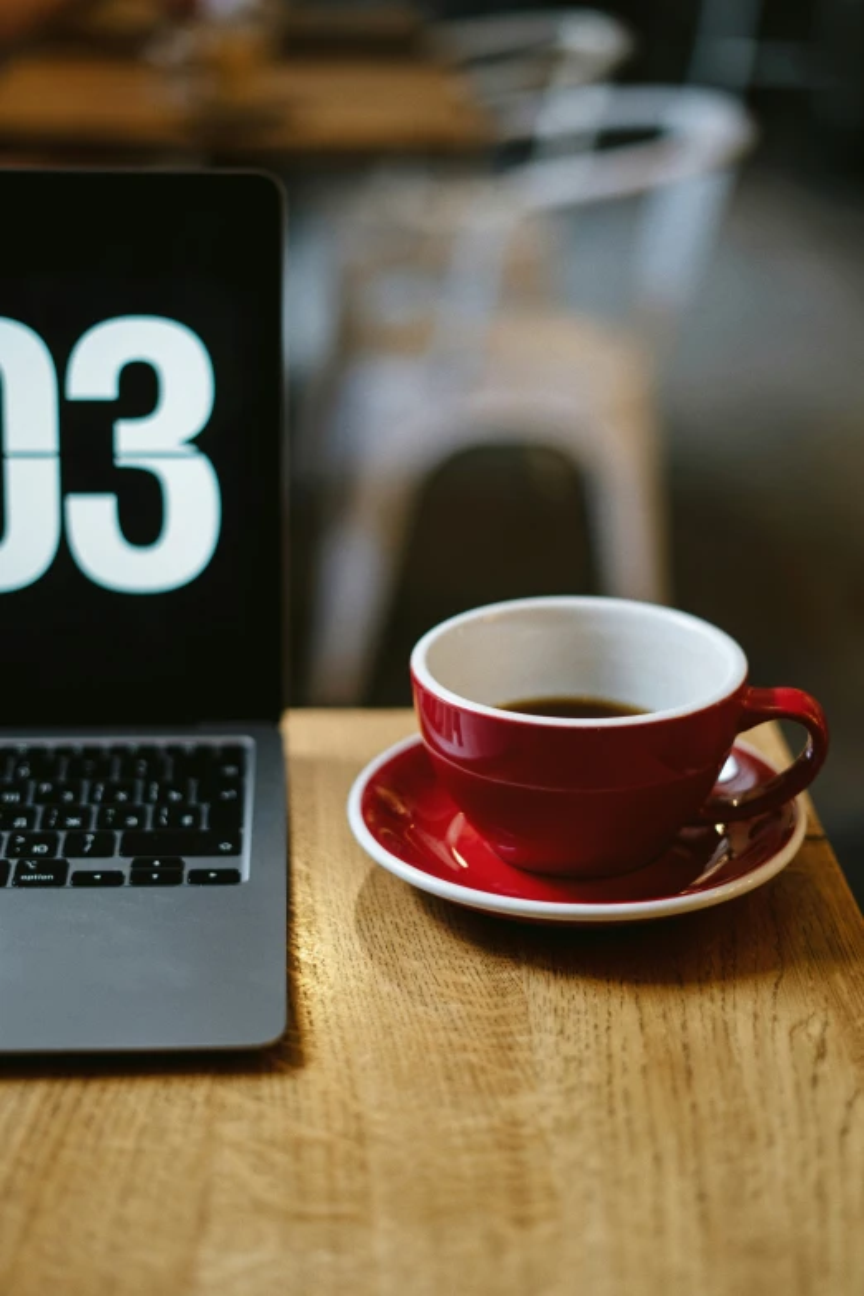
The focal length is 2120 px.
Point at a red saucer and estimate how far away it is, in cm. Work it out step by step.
Pixel: (507, 889)
Edge pixels: (355, 833), (785, 863)
Size in pixels = √((785 - 355)² + (863 - 833)²) = 431 px
Real size ≈ 14.9 cm
Distance = focal length × real size / size in pixels = 2120 × 14.9 / 431 = 73.3 cm
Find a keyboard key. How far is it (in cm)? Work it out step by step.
Pixel: (181, 843)
Edge pixels: (121, 844), (239, 843)
Size in pixels = √((239 - 121)² + (844 - 843)²) = 118 px
Real size ≈ 4.1 cm
Distance = focal length × real size / size in pixels = 2120 × 4.1 / 118 = 73.7 cm
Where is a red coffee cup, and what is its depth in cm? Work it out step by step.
Pixel: (606, 757)
Edge pixels: (417, 714), (825, 750)
Size in pixels = √((825 - 417)² + (750 - 714)²) = 410 px
Real size ≈ 13.7 cm
Distance = focal length × real size / size in pixels = 2120 × 13.7 / 410 = 70.8 cm
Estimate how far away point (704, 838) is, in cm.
74.6
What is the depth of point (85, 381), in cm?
81.7
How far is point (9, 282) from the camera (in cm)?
81.1
